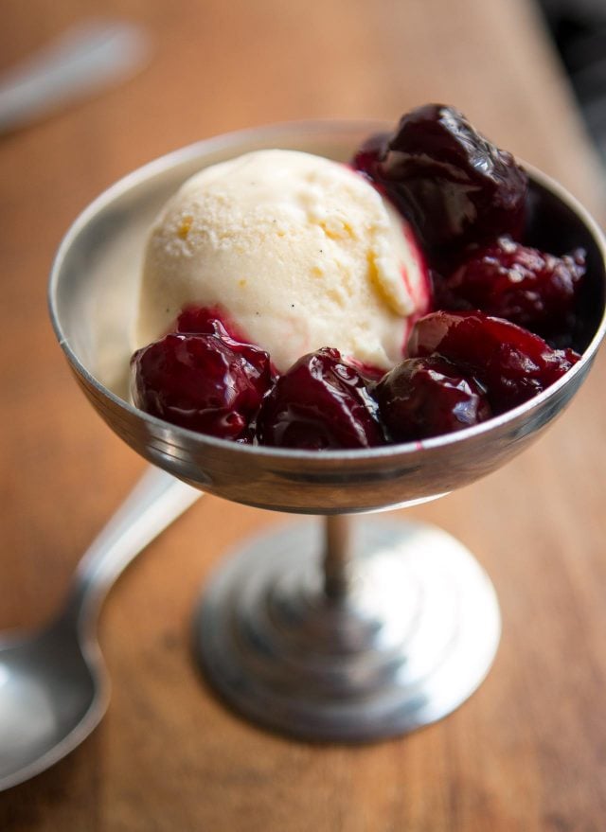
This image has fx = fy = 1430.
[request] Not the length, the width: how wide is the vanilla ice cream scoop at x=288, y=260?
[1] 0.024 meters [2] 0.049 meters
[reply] 2
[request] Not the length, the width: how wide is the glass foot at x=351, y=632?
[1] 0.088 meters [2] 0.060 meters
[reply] 2
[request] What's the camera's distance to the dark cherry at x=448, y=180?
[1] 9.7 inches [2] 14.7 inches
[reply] 1
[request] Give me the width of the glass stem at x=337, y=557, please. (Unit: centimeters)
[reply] 0.5 centimeters
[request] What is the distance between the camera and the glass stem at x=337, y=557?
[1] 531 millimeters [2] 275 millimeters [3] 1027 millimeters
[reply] 2
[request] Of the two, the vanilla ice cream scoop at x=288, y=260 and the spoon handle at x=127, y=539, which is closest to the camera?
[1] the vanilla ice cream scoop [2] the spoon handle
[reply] 1
